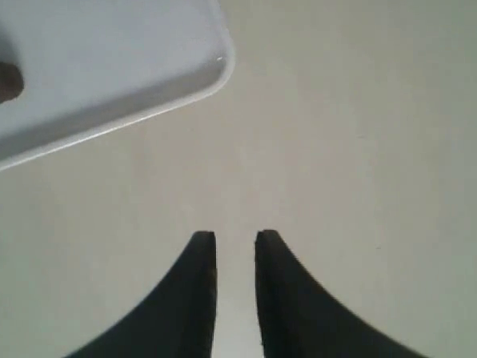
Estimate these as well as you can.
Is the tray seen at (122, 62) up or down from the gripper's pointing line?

up

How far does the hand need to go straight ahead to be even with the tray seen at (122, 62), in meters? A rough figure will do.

0.17 meters

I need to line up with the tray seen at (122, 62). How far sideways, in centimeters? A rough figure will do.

left 7 centimeters

